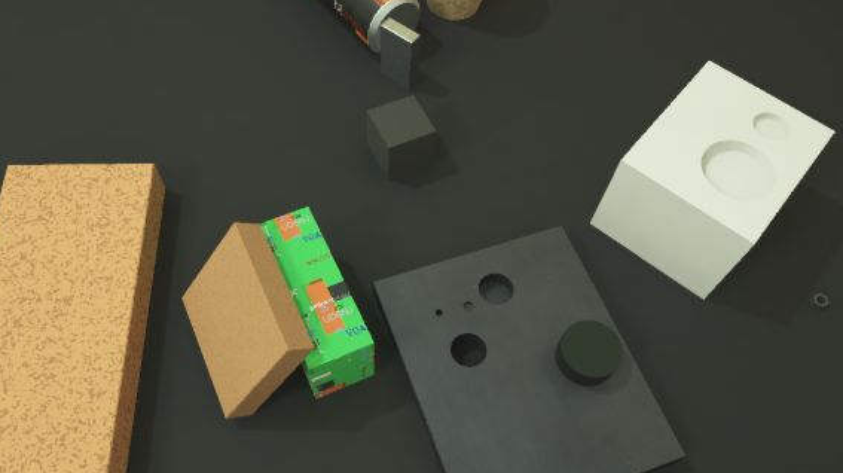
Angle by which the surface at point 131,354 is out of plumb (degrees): 2°
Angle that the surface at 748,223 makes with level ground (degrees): 0°
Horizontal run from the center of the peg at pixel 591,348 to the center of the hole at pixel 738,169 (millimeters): 145 millimetres
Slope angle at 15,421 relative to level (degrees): 0°
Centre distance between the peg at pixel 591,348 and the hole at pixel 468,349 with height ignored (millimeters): 76 millimetres
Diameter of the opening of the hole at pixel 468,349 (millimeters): 24 millimetres
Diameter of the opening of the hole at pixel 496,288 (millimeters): 24 millimetres
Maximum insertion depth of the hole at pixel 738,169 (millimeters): 9 millimetres
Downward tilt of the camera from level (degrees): 58°
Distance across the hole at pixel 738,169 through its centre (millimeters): 48 millimetres
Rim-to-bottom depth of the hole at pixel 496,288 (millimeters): 12 millimetres
